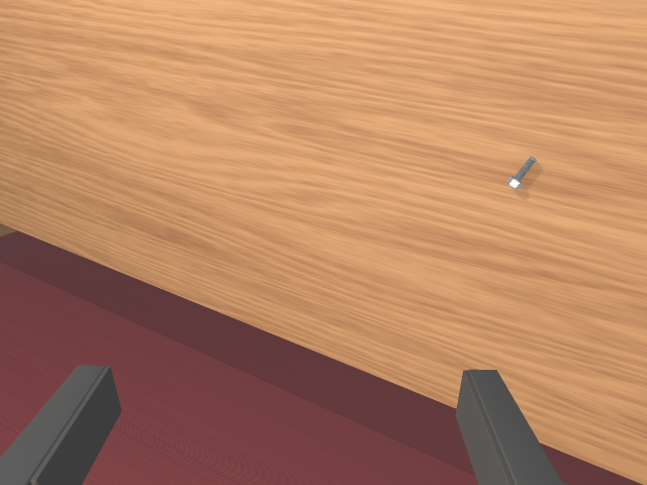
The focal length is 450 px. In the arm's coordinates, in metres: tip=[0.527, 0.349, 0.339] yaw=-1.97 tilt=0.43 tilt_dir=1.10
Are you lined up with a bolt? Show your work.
Bolt: at (521, 174)
Spot straight below the gripper: (468, 159)
Offset right in the image: about 0.041 m
Offset up in the image: about -0.005 m
Image right, in the arm's axes = (cos(yaw), sin(yaw)) = (cos(-1.97), sin(-1.97)) = (-0.389, -0.921)
Image up, in the arm's axes = (-sin(yaw), cos(yaw)) = (0.921, -0.389)
Move = offset right * image right + offset up * image up = 0.041 * (-0.389, -0.921) + (-0.005) * (0.921, -0.389) = (-0.021, -0.036) m
New position = tip + move = (0.527, 0.349) + (-0.021, -0.036) = (0.506, 0.313) m
Distance to move = sqrt((-0.021)^2 + (-0.036)^2) = 0.042 m
Lined up (within 0.02 m)? 0.042 >= 0.02, so no
